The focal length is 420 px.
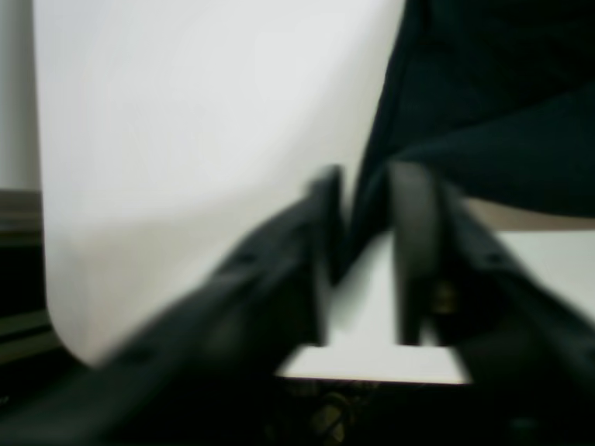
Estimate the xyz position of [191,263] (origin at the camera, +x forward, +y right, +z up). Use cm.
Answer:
(27.8, -6.3, -2.5)

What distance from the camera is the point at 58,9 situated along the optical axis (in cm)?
33.3

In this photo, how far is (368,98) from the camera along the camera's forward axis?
0.722 ft

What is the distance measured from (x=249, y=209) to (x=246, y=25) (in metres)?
0.11

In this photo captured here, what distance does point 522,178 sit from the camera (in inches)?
6.68

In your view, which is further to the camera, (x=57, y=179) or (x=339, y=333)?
(x=57, y=179)

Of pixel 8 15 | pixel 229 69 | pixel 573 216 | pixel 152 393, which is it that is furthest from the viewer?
pixel 8 15

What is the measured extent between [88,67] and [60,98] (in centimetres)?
3.3

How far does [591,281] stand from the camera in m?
0.17

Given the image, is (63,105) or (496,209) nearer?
(496,209)

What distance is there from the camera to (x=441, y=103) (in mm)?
193

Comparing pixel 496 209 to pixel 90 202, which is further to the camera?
pixel 90 202

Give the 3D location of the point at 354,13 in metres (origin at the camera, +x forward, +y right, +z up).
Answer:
(0.224, 0.031, 0.113)

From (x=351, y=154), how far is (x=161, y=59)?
147 mm

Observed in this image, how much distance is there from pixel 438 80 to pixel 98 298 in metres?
0.27

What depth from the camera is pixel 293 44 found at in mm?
242

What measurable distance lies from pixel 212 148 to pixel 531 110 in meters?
0.18

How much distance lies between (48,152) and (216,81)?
0.15m

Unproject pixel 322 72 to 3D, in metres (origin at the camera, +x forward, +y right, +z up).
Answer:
(0.234, 0.014, 0.083)

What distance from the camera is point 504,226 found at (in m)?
0.18

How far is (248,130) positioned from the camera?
0.26m

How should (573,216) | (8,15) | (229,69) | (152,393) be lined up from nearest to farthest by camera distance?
(152,393) → (573,216) → (229,69) → (8,15)

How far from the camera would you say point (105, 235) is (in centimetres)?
31.5
